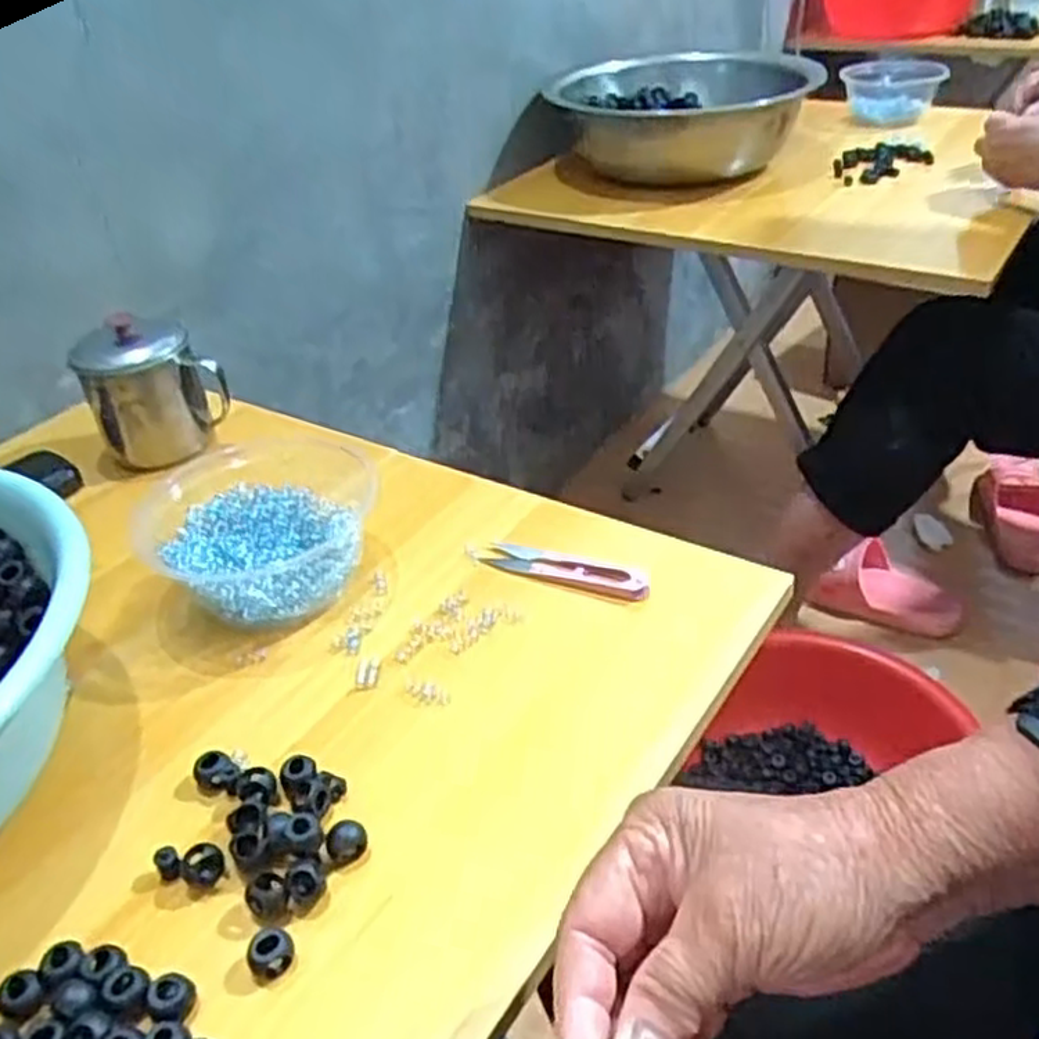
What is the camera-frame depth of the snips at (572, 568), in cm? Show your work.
Edges: (473, 553), (649, 591)
Real size across the view ≈ 10.4 cm
Size in the image = √((649 - 473)² + (591 - 553)²) = 180 px
Focal length ≈ 930 px
Distance = focal length × real size / size in the image = 930 × 10.4 / 180 = 53.7 cm
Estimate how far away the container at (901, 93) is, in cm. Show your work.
Edges: (839, 75), (949, 75)
Real size across the view ≈ 14.8 cm
Size in the image = 949 - 839 = 110 px
Distance = focal length × real size / size in the image = 930 × 14.8 / 110 = 125.1 cm
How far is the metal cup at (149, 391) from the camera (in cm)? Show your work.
Edges: (117, 313), (187, 460)
Real size across the view ≈ 11.6 cm
Size in the image = √((187 - 117)² + (460 - 313)²) = 163 px
Distance = focal length × real size / size in the image = 930 × 11.6 / 163 = 66.2 cm
